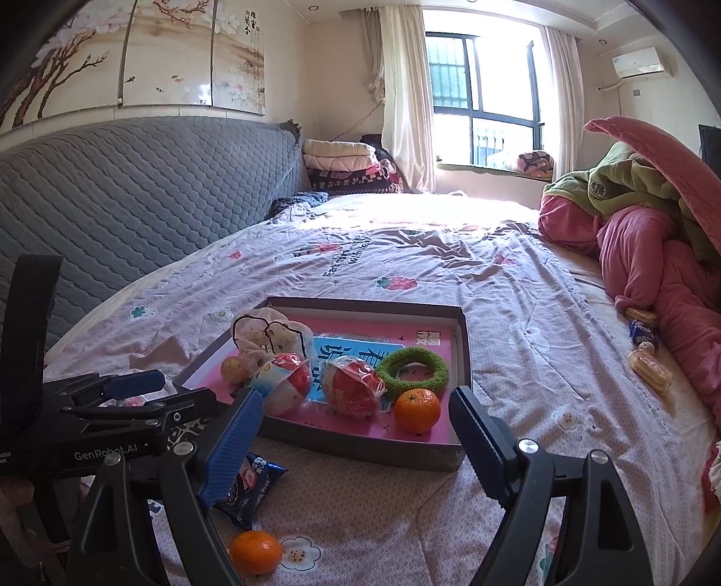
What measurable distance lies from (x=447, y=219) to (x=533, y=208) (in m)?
2.25

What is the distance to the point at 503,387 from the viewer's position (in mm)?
260

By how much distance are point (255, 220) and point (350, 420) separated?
1224 millimetres

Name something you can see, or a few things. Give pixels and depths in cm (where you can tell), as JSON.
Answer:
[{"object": "packet", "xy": [253, 487], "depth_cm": 16.7}, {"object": "ring", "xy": [412, 372]}]

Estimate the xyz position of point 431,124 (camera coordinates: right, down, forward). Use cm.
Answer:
(70.0, -181.3, 209.4)

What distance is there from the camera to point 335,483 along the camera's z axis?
7.45 inches

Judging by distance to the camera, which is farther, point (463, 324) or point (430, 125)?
point (430, 125)

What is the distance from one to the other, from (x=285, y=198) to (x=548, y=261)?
4.231ft

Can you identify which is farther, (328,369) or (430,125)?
(430,125)

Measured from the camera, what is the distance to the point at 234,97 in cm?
115.7

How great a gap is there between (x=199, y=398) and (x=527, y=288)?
0.54 metres

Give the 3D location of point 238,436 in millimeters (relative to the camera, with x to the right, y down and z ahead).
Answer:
(-42, 43, 85)

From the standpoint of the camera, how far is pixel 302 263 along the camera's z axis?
60.7 cm

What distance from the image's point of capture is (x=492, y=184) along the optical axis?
7.706 ft

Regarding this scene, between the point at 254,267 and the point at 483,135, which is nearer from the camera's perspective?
the point at 254,267

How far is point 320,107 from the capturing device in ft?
7.32

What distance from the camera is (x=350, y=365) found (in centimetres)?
23.5

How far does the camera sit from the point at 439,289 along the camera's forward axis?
0.49 meters
